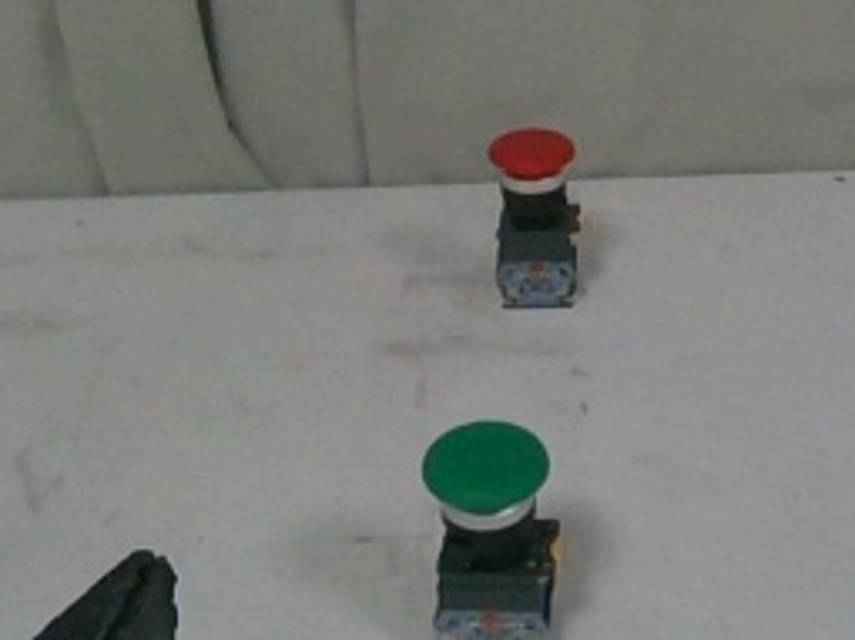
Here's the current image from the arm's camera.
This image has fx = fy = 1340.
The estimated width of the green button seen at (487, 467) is 1.5 inches.
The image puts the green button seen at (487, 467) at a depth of 15.7 inches.
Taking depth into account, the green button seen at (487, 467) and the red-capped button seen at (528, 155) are 8.2 inches apart.
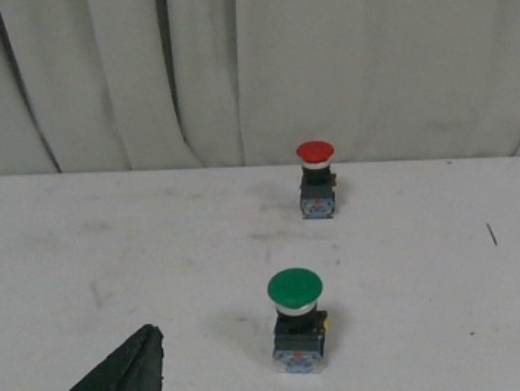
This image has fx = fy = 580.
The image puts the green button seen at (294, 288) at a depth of 15.8 inches.
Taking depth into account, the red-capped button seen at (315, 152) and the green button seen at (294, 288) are 8.2 inches apart.
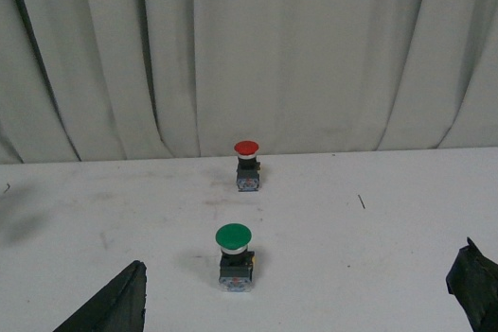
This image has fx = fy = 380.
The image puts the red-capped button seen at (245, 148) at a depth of 22.8 inches.
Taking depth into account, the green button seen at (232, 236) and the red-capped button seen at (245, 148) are 8.2 inches apart.
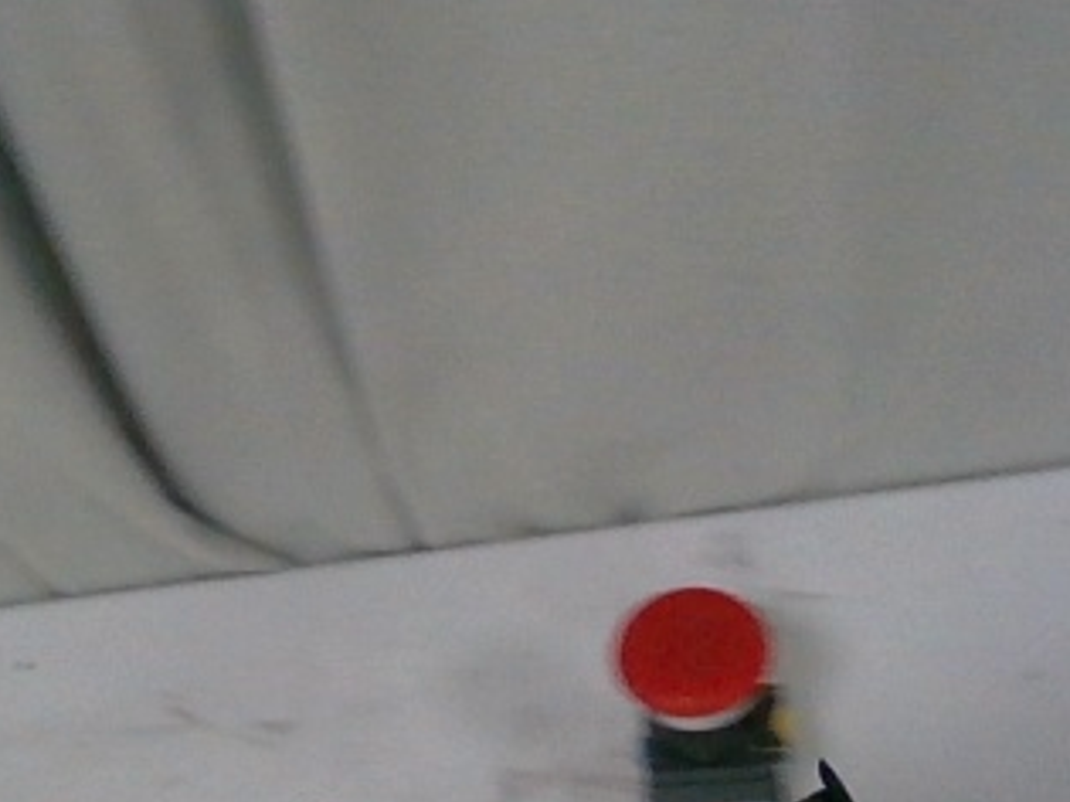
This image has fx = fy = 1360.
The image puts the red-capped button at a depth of 12.8 inches.
